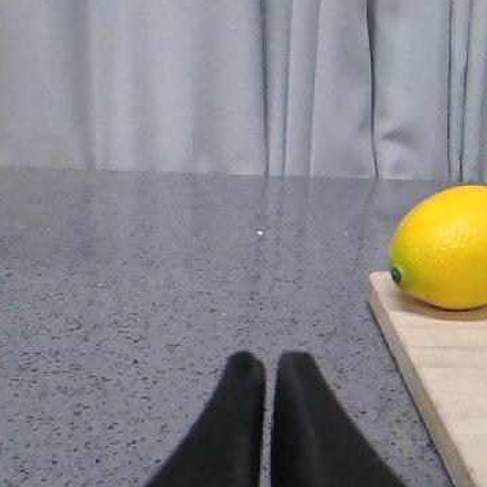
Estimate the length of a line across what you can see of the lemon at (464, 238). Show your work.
Actual span ≈ 6.9 cm
Edges: (464, 185), (464, 309)
Span in pixels = 309 - 185 = 124 px
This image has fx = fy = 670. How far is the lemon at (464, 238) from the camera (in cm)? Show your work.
Depth = focal length · actual span / span in pixels = 670 · 6.9 / 124 = 37.3 cm
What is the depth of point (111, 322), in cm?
38.7
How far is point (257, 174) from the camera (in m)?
0.743
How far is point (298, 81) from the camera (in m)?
0.711
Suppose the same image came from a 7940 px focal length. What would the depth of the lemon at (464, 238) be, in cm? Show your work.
Depth = focal length · actual span / span in pixels = 7940 · 6.9 / 124 = 441.8 cm
